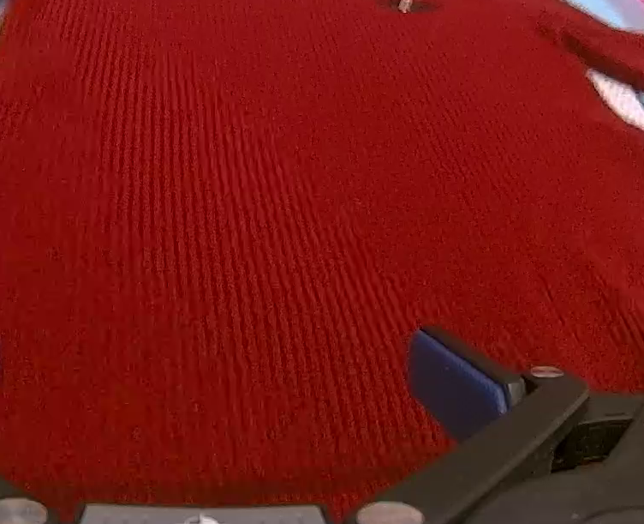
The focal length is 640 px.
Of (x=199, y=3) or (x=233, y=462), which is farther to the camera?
(x=199, y=3)

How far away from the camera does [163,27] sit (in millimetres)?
351

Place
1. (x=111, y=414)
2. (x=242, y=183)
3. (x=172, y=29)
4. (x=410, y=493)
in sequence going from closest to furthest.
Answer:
(x=410, y=493) → (x=111, y=414) → (x=242, y=183) → (x=172, y=29)

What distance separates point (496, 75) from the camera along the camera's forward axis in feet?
1.358

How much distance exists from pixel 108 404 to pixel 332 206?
138 mm

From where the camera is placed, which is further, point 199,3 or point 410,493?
point 199,3

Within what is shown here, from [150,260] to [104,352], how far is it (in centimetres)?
4.6

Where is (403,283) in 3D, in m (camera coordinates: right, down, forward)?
(0.036, 0.010, 0.276)

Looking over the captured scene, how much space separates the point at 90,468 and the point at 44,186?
0.129m

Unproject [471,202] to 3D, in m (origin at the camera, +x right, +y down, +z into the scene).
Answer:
(0.077, -0.028, 0.319)

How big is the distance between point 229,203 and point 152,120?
6.3 centimetres

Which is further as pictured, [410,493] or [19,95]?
[19,95]

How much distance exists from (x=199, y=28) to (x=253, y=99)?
0.236 feet

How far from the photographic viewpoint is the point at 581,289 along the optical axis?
0.303m

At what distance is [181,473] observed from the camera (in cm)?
20.0

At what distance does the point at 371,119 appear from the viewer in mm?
342

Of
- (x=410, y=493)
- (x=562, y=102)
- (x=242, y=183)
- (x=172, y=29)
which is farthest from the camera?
(x=562, y=102)

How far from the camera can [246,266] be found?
0.261 meters

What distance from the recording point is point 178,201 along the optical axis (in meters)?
0.272

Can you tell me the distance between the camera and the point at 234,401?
0.221 m

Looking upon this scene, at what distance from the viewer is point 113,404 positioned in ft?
0.684

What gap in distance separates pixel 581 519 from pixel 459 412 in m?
0.056

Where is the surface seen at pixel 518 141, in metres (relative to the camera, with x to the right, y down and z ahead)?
(0.119, -0.068, 0.366)
